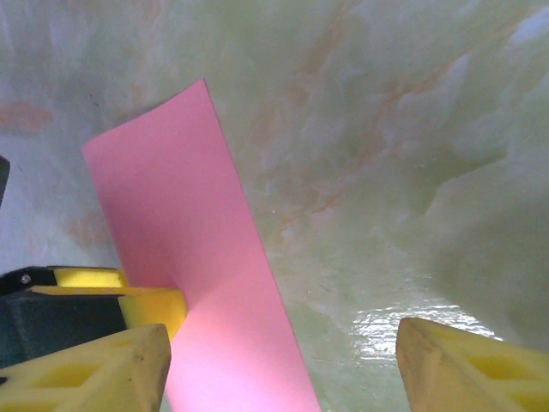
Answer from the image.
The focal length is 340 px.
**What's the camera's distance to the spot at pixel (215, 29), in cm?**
14.0 centimeters

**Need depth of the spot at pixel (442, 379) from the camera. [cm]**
7.0 centimeters

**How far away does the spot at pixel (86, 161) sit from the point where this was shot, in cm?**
24.1 centimeters

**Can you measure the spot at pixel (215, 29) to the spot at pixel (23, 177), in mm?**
310 millimeters

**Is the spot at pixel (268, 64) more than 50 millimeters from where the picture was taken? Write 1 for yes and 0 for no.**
1

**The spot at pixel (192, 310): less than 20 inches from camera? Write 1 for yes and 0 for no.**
1

